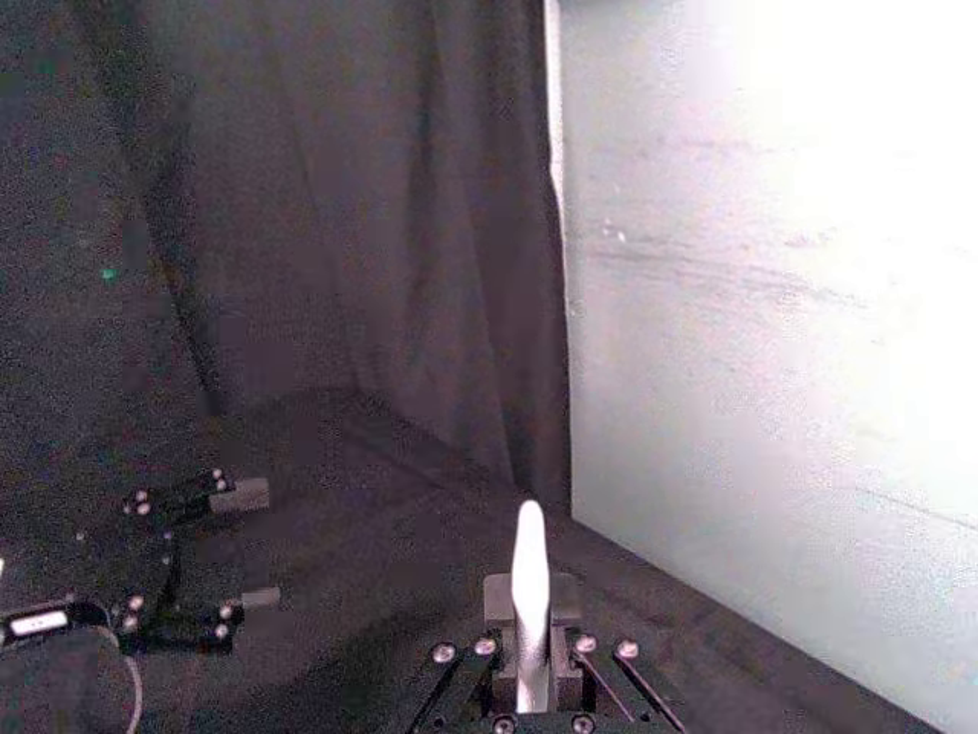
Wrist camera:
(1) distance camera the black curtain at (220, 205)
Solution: 27.5 inches
